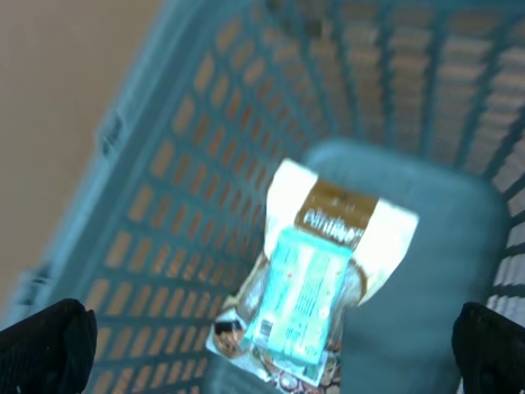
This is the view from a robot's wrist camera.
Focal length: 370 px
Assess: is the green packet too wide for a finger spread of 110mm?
No.

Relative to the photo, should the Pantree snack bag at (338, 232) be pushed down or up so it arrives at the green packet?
Down.

